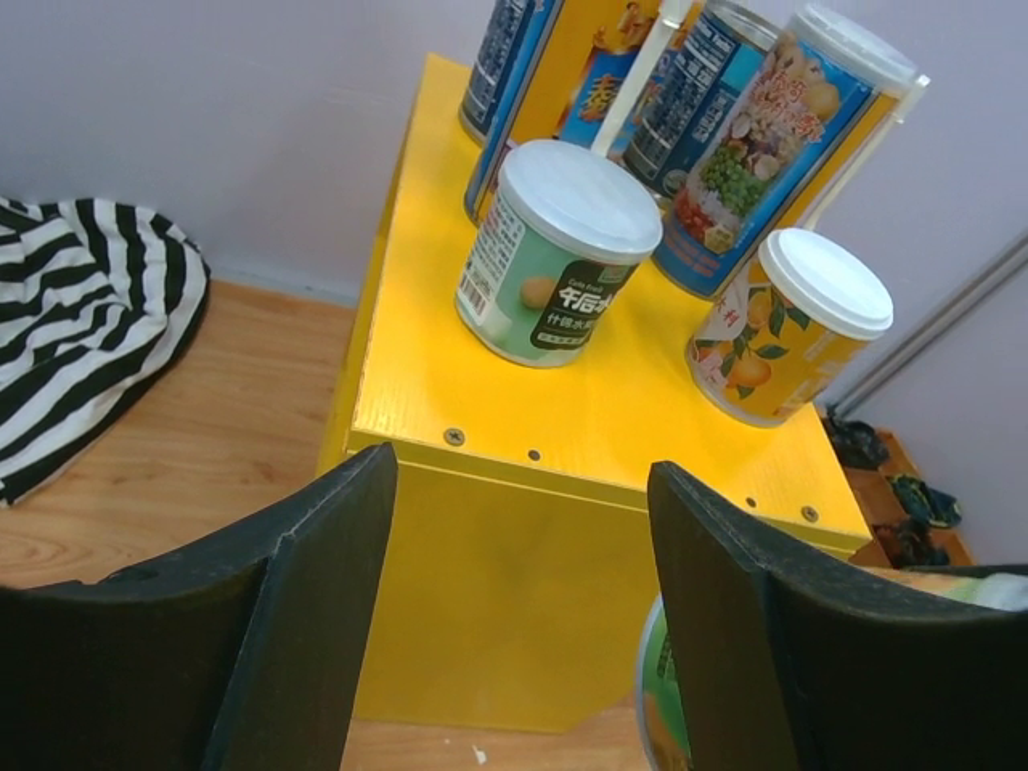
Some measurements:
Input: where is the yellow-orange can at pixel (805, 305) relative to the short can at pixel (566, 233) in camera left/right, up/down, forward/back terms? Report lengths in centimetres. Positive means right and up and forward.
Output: [+10, -2, +4]
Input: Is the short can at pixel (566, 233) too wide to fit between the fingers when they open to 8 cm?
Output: No
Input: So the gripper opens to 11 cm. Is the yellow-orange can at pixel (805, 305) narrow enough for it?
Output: Yes
